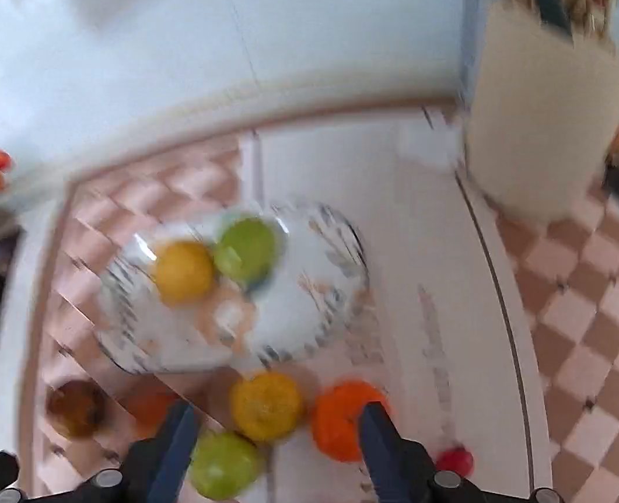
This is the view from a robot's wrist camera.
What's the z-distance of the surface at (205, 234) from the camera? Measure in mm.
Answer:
363
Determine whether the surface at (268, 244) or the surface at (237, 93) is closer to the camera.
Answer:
surface at (268, 244)
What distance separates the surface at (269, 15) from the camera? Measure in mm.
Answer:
358
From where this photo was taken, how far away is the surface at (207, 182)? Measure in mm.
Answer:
430
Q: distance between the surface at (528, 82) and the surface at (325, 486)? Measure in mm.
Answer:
369
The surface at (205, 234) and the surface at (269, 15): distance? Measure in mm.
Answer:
271
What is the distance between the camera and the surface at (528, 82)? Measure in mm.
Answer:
233
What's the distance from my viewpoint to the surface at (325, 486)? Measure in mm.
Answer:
243
